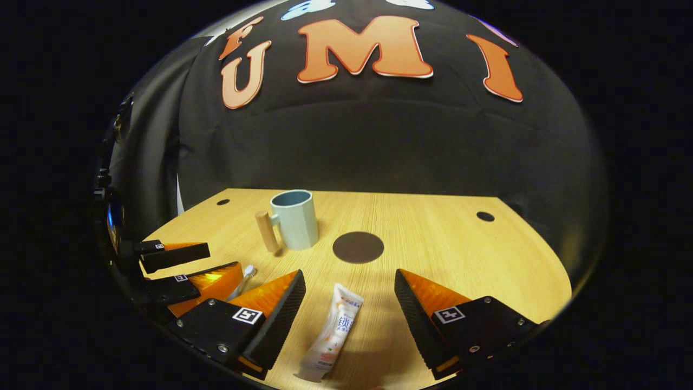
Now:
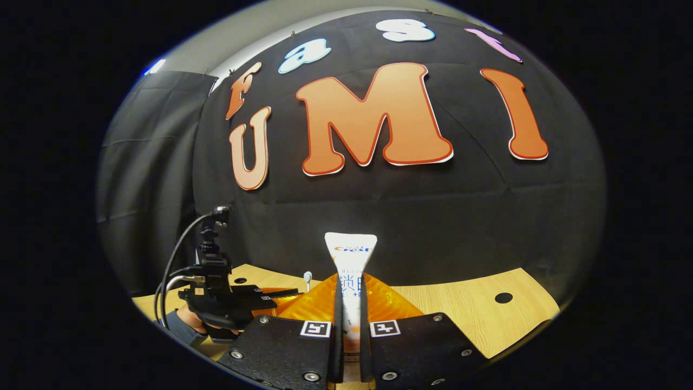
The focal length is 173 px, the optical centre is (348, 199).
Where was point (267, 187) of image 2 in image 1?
[258, 100]
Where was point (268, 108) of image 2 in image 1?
[268, 42]
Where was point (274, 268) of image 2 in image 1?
[258, 186]
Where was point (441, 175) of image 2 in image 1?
[422, 87]
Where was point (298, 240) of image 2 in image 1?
[285, 146]
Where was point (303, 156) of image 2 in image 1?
[299, 70]
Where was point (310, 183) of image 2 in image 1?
[303, 89]
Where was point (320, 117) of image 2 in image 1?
[319, 43]
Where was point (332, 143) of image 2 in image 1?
[327, 59]
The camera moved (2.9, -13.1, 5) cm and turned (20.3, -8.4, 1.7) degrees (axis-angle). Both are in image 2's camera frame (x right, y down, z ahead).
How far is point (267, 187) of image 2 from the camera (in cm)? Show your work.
Same point in image 1: (258, 100)
Lens distortion: too large to triangulate
Depth by eye ≈ 49.7 cm
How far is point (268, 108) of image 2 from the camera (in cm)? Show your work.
Same point in image 1: (268, 42)
Lens distortion: too large to triangulate
Depth by eye ≈ 45.5 cm
